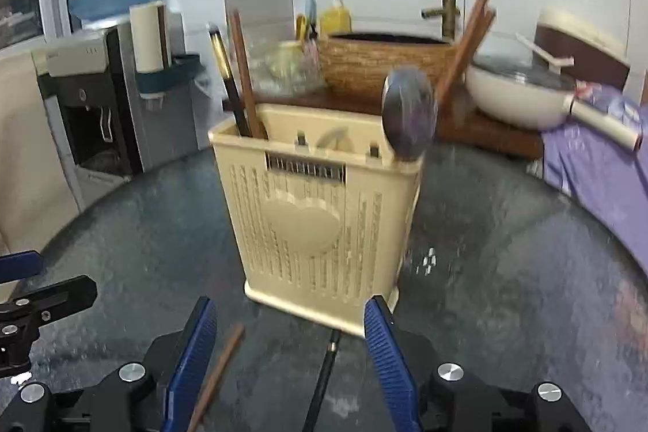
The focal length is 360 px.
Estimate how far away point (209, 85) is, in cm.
91.6
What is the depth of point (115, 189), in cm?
51.8
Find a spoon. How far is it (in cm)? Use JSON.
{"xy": [409, 98], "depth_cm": 16.1}
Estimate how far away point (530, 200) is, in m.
0.430
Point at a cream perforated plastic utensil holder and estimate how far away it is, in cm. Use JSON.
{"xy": [319, 220], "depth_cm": 23.0}
